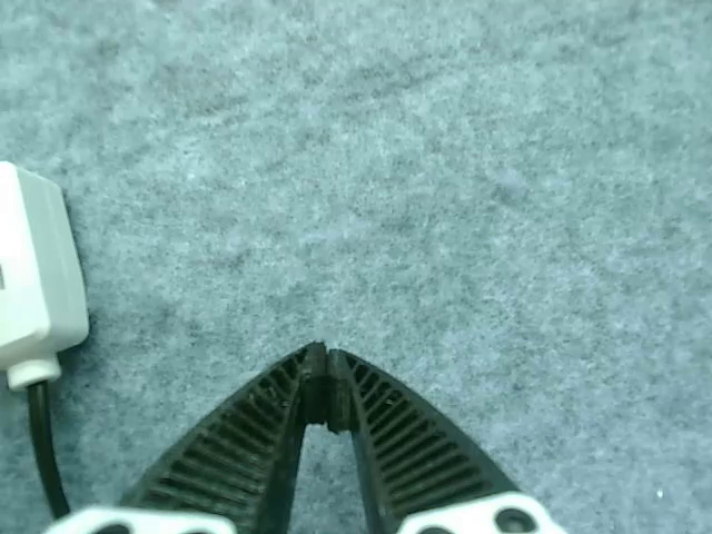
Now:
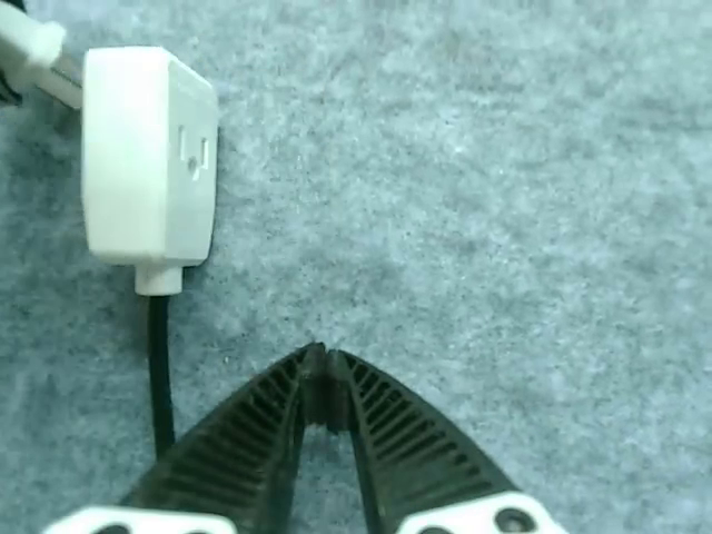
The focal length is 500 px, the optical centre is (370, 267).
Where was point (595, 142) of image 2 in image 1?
[325, 125]
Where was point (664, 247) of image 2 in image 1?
[413, 200]
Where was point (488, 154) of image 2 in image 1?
[230, 169]
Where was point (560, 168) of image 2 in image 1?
[300, 160]
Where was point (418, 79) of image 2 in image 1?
[149, 120]
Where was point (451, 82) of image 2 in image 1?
[179, 114]
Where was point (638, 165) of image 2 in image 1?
[369, 133]
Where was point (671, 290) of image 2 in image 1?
[429, 238]
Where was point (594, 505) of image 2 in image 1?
hidden
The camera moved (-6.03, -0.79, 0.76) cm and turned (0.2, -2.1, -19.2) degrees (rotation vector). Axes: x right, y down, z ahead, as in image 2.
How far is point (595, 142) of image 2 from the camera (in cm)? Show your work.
In image 1: (325, 125)
Lens distortion: small
Corrected for the turn = (325, 125) rotated by (-0.2, 2.1, 19.2) degrees = (392, 123)
Shift in x = 392 − 595 = -203 px
Pixels from centre = 392 − 370 = 22 px
Depth = (focal length × move right − pixels from centre × move ahead) ÷ shift = (500 × (-6.03) − 22 × 0.76) ÷ (-203) = (-3015 − 16.72) ÷ (-203) = -3031.72 ÷ (-203) = 14.9 cm
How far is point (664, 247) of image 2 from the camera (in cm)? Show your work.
In image 1: (413, 200)
Lens distortion: small
Corrected for the turn = (413, 200) rotated by (-0.2, 2.1, 19.2) degrees = (451, 222)
Shift in x = 451 − 664 = -213 px
Pixels from centre = 451 − 370 = 81 px
Depth = (focal length × move right − pixels from centre × move ahead) ÷ shift = (500 × (-6.03) − 81 × 0.76) ÷ (-213) = (-3015 − 61.56) ÷ (-213) = -3076.56 ÷ (-213) = 14.4 cm
